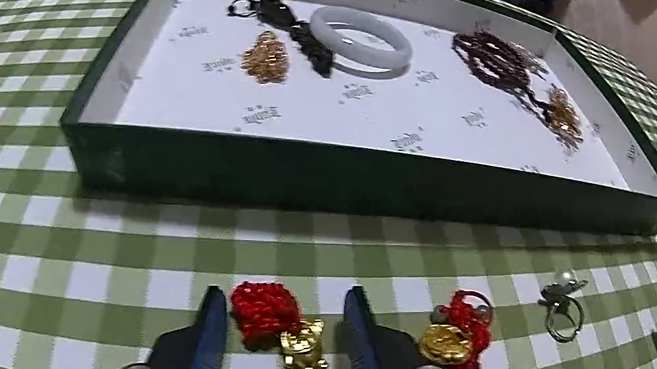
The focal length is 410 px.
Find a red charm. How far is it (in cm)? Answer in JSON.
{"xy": [266, 309], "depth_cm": 11.9}
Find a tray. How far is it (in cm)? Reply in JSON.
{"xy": [167, 116], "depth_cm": 18.2}
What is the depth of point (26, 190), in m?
0.145
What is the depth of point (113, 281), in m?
0.128
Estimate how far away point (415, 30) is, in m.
0.284
